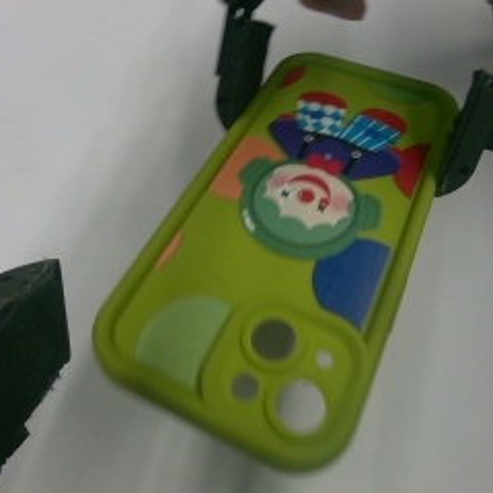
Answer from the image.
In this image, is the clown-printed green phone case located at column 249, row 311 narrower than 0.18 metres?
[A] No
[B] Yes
[B]
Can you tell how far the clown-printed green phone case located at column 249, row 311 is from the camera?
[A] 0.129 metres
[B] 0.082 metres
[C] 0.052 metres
[A]
